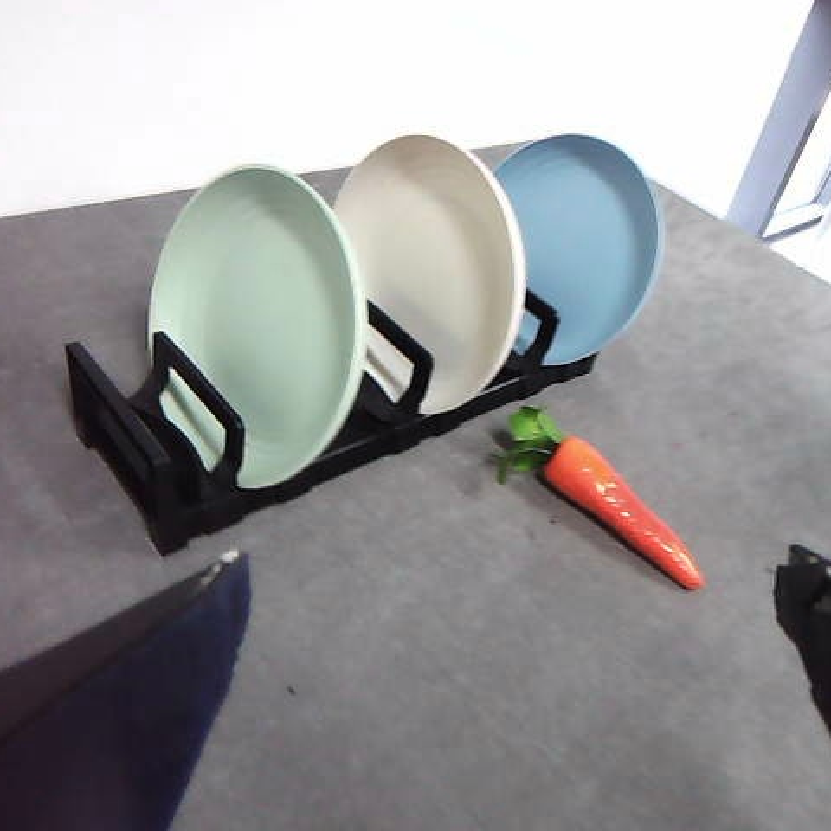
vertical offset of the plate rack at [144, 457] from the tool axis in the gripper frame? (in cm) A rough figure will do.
11 centimetres down.

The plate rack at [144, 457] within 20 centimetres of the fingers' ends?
No.

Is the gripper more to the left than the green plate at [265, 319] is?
No.

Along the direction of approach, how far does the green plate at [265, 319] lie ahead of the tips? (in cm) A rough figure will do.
41 centimetres.

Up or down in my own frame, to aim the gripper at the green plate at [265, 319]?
Down.

